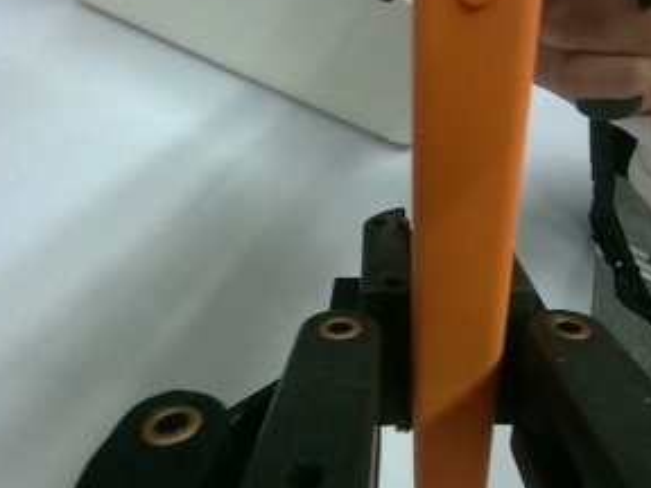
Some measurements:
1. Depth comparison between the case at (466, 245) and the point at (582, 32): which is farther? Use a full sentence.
Checking the case at (466, 245) against the point at (582, 32), the farther from the camera turns out to be the point at (582, 32).
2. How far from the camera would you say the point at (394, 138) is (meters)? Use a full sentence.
Relative to the camera, the point at (394, 138) sits at a depth of 0.319 meters.
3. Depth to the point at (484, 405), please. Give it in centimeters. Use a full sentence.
Along the camera's viewing axis, the point at (484, 405) is 7.8 centimeters out.
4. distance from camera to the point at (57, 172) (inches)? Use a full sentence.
The distance from the camera to the point at (57, 172) is 10.2 inches.
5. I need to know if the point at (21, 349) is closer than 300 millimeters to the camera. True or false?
true
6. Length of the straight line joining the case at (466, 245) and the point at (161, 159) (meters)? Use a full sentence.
As the crow flies, the case at (466, 245) to the point at (161, 159) is 0.243 meters.
